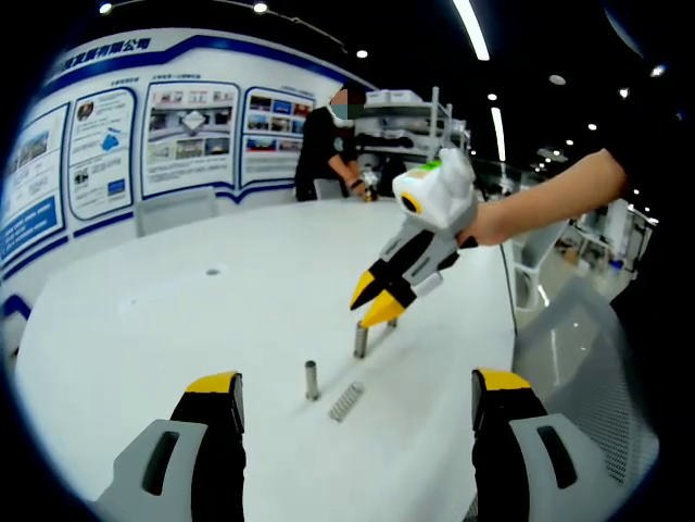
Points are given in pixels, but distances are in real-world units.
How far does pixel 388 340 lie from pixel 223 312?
27.8 centimetres

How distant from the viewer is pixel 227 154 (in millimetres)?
1796

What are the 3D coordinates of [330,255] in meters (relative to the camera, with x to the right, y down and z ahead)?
(-0.061, -0.030, 0.616)

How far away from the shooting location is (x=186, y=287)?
0.396 meters

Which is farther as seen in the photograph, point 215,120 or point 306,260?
point 215,120

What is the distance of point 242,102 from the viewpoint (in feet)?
5.419

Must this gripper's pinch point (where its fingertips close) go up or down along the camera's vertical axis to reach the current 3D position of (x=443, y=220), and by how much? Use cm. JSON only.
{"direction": "up", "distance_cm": 10.2}

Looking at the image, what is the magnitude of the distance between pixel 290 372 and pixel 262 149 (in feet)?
8.019

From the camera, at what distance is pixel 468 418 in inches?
7.98

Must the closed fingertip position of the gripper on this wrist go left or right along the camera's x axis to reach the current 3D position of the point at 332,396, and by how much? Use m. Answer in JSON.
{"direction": "left", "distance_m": 0.027}

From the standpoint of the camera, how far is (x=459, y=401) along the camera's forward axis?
0.741 feet

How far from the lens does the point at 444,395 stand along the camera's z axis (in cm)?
23.7

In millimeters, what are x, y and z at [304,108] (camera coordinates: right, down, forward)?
(-585, -1896, 2249)

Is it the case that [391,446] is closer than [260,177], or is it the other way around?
[391,446]

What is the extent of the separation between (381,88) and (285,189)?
8.829 ft

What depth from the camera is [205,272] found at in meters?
0.462

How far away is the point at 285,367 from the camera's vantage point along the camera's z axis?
267 mm

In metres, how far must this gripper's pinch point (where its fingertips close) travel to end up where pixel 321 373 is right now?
0.173

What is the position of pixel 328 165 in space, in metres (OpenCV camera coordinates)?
(-0.170, -0.688, 1.467)

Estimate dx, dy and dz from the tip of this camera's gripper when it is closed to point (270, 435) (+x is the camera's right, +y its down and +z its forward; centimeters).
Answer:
(-8.7, 11.3, 6.1)

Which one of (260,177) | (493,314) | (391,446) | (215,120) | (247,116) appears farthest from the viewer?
(260,177)

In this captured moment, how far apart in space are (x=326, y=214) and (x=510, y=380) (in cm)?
105.7

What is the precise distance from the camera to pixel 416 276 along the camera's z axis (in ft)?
0.751

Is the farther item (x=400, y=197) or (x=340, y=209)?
(x=340, y=209)

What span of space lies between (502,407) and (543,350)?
0.316m

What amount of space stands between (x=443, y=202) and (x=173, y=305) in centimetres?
46.8

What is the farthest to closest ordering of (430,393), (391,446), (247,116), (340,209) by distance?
(247,116)
(340,209)
(430,393)
(391,446)
